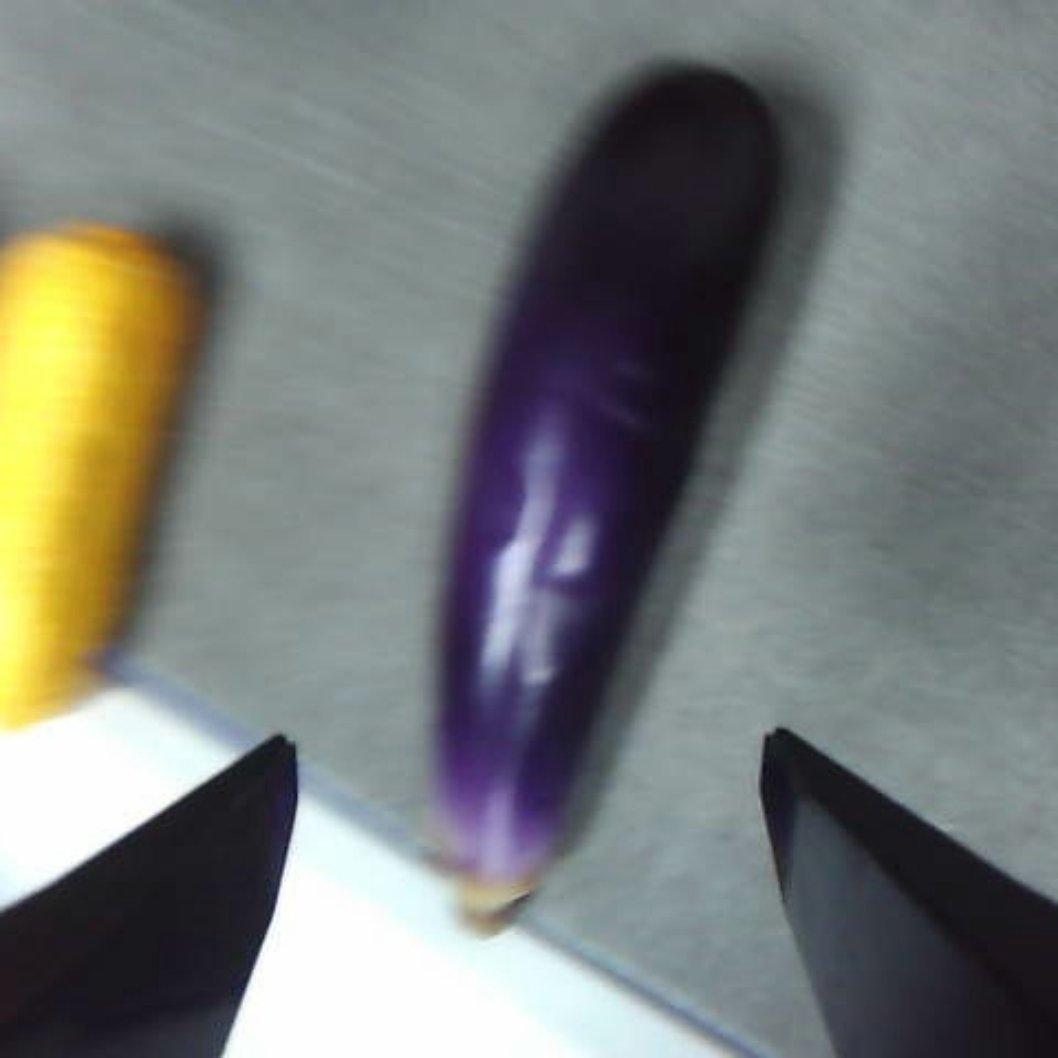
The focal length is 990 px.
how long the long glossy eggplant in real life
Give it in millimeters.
173

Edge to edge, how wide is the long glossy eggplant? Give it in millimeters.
46

